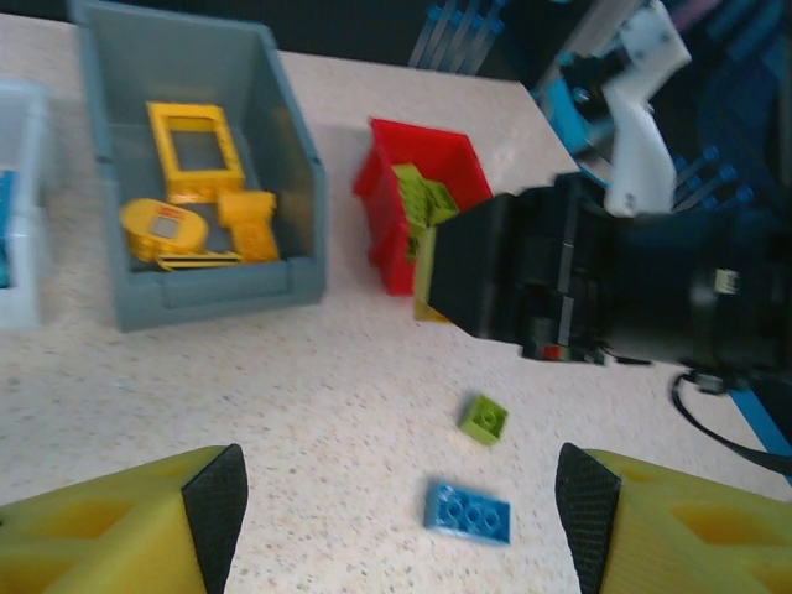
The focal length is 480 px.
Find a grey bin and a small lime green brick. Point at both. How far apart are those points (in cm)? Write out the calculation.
Grey bin: pixel (144, 55), depth ≈ 41.3 cm
Small lime green brick: pixel (485, 420), depth ≈ 42.3 cm
Offset across the image ≈ 43.5 cm
Depth offset = 42.3 - 41.3 = 1.0 cm
Straight-line distance = √(offset across the image² + depth offset²) = √(43.5² + 1.0²) = 43.5 cm
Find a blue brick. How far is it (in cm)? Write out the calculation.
Position in the image: (460, 512)
Edges: (426, 503), (509, 524)
Apparent size = √((509 - 426)² + (524 - 503)²) = 86 px
Actual size ≈ 6.8 cm
Depth = focal length · actual size / apparent size = 480 · 6.8 / 86 = 38.0 cm
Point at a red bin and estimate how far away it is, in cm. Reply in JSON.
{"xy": [443, 157], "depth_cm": 54.5}
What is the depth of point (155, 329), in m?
0.37
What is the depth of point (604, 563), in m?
0.08
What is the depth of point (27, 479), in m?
0.29
